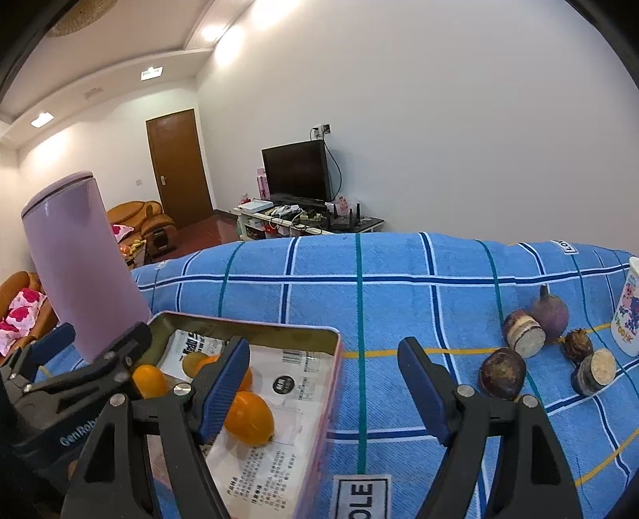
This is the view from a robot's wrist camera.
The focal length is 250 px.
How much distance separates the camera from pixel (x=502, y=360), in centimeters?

Estimated at 14.7 cm.

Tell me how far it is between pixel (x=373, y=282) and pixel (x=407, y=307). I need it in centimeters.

Around 4.4 cm.

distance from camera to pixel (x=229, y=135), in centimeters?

Roughly 264.6 cm from the viewpoint.

